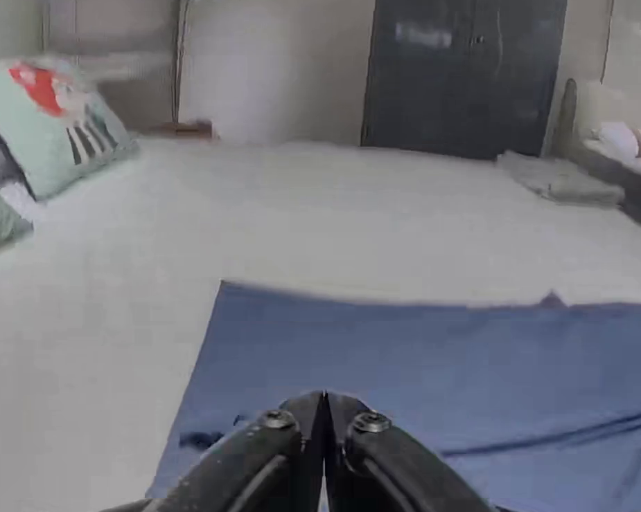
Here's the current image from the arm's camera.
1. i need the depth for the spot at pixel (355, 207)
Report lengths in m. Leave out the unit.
0.775
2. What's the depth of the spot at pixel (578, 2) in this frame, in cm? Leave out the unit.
210.7
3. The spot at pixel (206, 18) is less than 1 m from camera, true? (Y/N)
N
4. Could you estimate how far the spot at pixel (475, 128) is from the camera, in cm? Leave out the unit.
265.4
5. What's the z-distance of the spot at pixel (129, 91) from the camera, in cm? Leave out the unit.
189.8
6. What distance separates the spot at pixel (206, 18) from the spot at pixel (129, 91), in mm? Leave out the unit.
894
